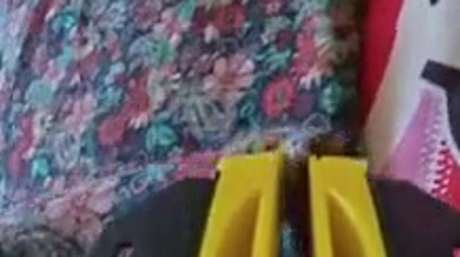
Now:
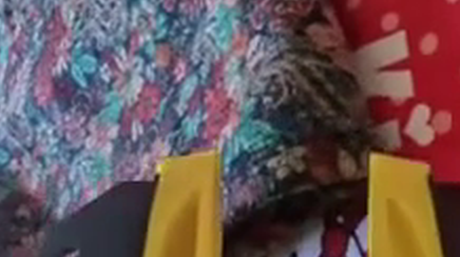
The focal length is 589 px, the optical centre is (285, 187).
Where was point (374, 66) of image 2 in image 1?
out of view
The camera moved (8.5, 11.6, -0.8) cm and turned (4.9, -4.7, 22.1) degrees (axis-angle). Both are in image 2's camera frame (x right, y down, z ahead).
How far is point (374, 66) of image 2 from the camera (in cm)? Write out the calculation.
Match in image 1: out of view, so can't triangulate
Depth by eye ≈ 20.0 cm
